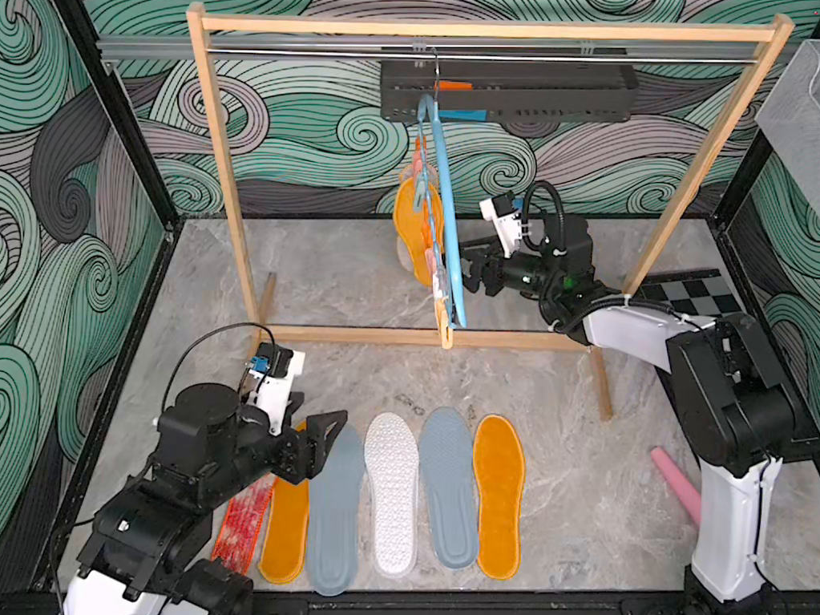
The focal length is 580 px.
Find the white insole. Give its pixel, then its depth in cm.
(392, 457), 89.7 cm
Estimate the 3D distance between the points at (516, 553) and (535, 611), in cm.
7.3
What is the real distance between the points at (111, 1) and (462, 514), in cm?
96.0
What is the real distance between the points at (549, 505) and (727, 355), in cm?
39.3
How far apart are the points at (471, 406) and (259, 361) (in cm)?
46.0
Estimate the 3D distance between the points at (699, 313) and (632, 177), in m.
0.326
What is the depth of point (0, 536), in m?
0.777
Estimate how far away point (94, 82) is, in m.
1.002
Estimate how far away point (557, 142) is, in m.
1.147
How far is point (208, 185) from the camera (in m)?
1.221
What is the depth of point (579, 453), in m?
0.911
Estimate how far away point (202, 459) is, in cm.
52.9
